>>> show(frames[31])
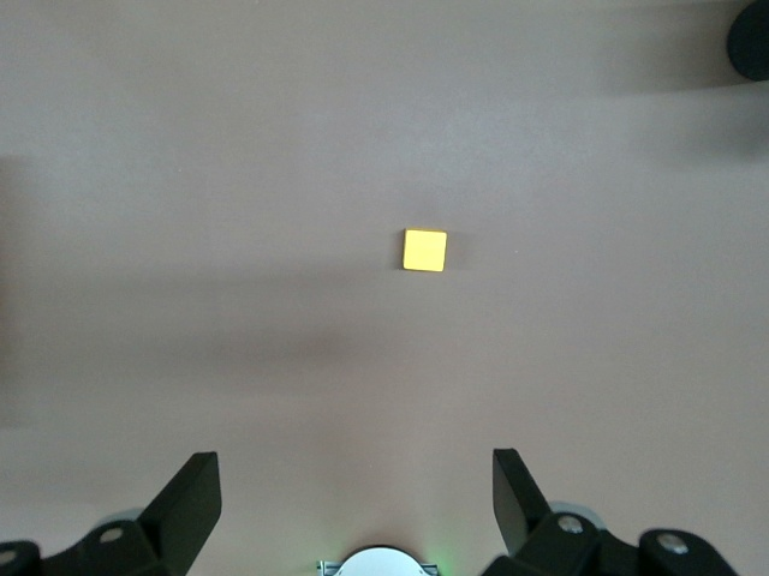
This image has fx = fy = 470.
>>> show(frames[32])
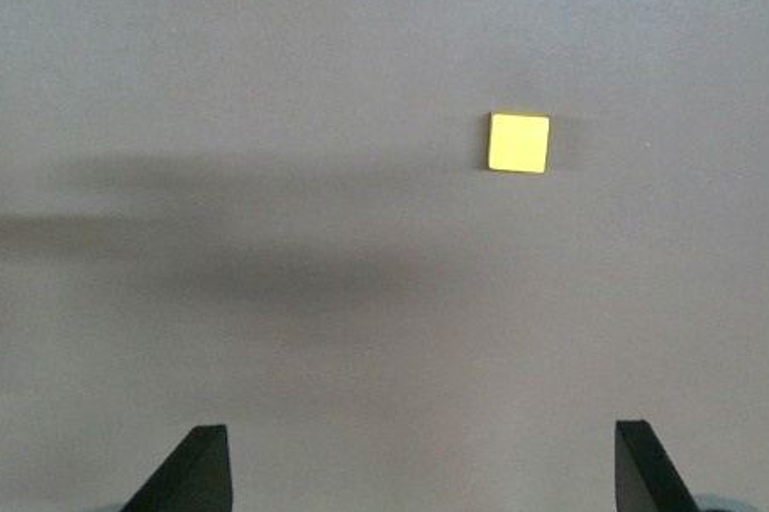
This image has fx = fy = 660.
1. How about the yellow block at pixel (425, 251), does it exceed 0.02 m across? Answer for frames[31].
Yes.
